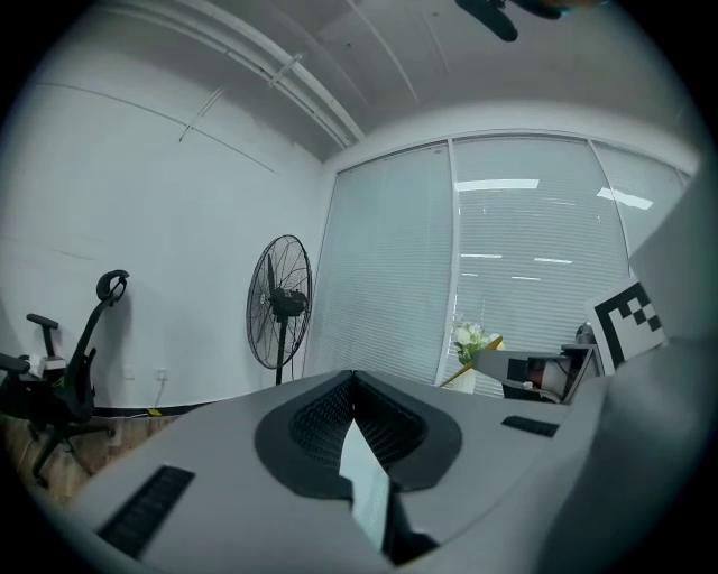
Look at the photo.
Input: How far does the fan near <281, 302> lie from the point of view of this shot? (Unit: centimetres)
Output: Looks like 92.0 cm.
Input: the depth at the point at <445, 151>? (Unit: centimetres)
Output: The point at <445, 151> sits about 97.6 cm away.
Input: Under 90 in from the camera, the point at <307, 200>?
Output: Yes.
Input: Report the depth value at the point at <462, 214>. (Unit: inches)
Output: Looks like 34.9 in.
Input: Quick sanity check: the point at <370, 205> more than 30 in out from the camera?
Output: Yes.
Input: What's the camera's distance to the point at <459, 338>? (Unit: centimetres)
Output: Approximately 44.4 cm.
